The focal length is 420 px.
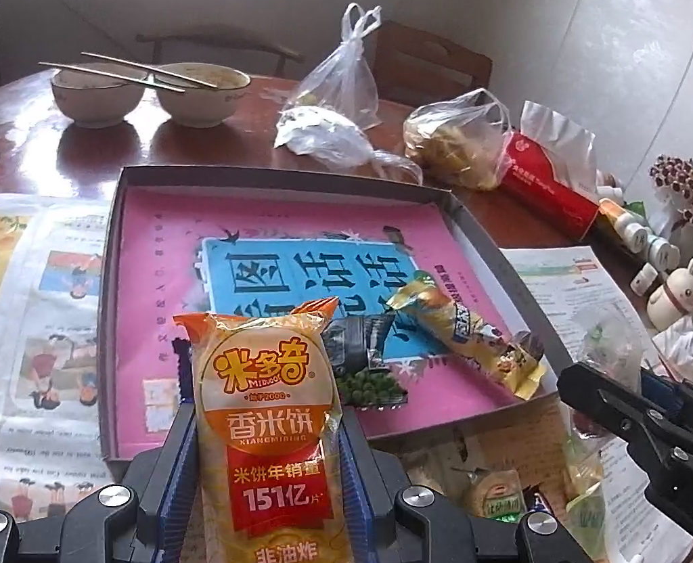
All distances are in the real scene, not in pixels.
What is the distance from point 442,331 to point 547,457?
0.124 m

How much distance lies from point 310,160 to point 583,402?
38.6 centimetres

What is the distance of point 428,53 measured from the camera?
3.785ft

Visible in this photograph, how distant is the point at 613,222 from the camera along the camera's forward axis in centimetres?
57.2

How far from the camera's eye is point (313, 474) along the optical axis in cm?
9.9

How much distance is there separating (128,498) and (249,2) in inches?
52.79

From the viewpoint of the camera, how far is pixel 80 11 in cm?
84.7

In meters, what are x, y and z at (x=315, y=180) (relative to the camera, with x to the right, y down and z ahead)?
(-0.025, -0.086, 0.349)

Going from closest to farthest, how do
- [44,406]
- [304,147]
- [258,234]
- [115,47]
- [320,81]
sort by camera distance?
1. [44,406]
2. [258,234]
3. [304,147]
4. [320,81]
5. [115,47]

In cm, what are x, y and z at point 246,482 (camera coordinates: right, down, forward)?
(-2.4, 5.0, 9.3)

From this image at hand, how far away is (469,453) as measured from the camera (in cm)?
24.0

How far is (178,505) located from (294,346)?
5.6 centimetres

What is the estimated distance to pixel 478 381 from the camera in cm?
27.4

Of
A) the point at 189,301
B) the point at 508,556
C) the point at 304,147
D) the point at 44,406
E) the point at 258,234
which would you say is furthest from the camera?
the point at 304,147

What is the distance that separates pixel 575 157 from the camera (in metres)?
0.538

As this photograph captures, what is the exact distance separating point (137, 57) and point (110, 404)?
1.240 meters

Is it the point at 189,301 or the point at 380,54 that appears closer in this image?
the point at 189,301

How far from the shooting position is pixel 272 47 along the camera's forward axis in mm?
1107

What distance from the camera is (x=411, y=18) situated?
1.238 metres

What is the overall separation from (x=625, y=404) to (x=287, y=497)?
0.137 m

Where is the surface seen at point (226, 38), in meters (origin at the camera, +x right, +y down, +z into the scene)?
(-0.327, -0.744, 1.073)

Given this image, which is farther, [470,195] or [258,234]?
[470,195]

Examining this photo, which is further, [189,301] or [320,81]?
[320,81]
